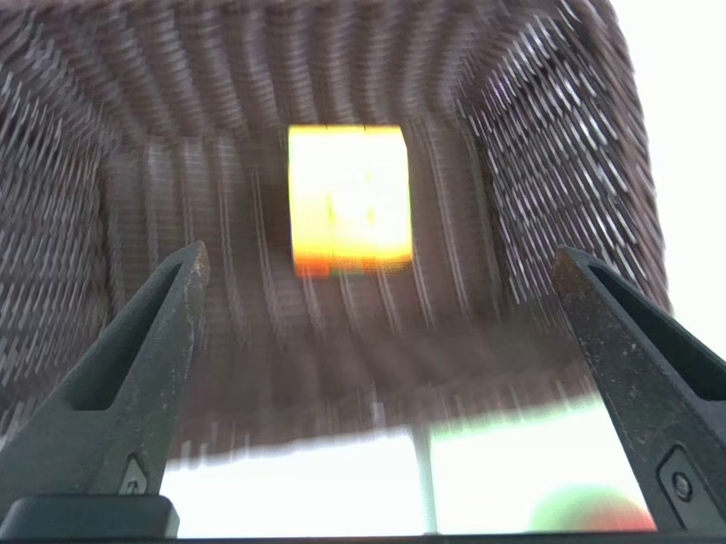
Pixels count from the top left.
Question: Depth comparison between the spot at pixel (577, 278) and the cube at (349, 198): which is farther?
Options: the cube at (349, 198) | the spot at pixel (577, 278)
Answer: the cube at (349, 198)

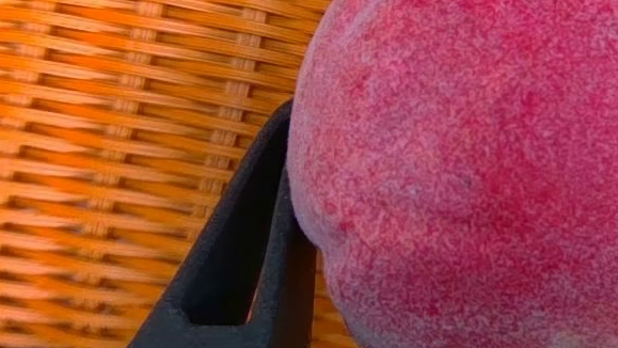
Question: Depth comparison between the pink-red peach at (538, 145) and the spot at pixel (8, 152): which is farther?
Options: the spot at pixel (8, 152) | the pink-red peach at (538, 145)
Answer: the spot at pixel (8, 152)

